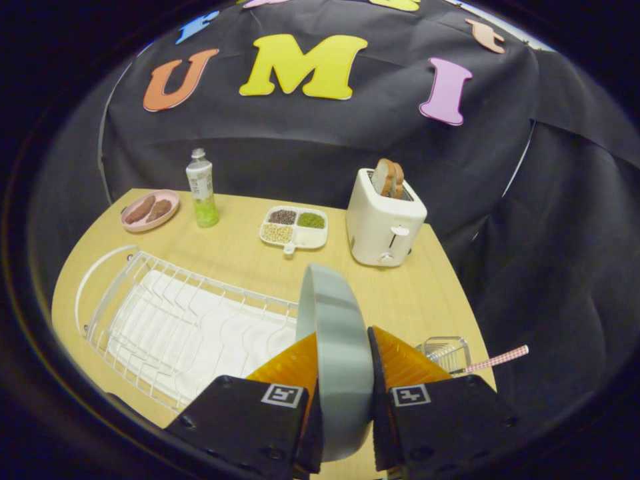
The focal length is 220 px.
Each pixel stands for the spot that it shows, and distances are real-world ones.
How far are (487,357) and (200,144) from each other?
3.499 ft

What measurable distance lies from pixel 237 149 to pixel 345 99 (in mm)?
391

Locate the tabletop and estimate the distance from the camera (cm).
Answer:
(239, 257), 45.5 cm

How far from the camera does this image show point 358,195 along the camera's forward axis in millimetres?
483

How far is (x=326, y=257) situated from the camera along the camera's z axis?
0.488 meters

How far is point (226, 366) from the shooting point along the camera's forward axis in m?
0.249

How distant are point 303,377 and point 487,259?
0.917m

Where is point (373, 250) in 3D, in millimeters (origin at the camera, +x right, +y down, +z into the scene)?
(110, 25, 438)

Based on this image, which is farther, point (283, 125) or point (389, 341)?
point (283, 125)

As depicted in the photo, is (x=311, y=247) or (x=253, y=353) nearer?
(x=253, y=353)

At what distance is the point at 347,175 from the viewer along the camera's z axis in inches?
26.86

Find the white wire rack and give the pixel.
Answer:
(186, 327)

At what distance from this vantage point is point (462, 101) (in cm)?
44.6

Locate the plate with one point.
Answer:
(336, 347)

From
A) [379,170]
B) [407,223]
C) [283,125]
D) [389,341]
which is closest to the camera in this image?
[389,341]

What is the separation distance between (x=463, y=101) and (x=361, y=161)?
0.465 meters

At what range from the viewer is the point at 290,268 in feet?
1.476

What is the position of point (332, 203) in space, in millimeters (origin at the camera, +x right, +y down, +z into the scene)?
(42, -148, 753)

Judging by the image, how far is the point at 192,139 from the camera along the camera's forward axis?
586 mm

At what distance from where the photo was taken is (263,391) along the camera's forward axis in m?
0.061
